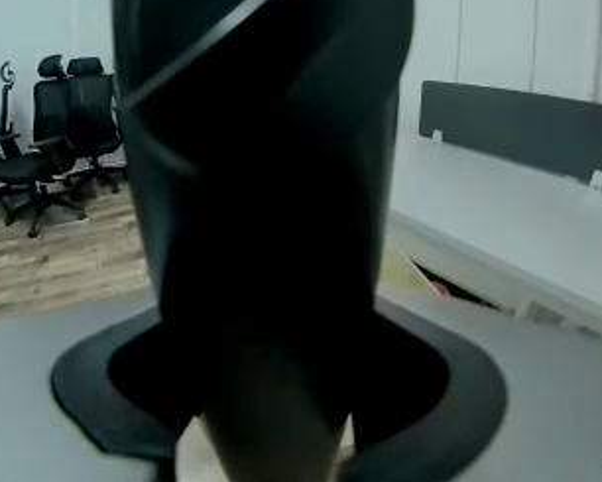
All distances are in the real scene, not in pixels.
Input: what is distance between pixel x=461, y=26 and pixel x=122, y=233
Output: The distance is about 218 centimetres.
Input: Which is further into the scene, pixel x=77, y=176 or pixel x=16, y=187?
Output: Pixel x=77, y=176 lies farther out.
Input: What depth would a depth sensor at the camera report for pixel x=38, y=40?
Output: Pixel x=38, y=40 sits about 165 centimetres away.
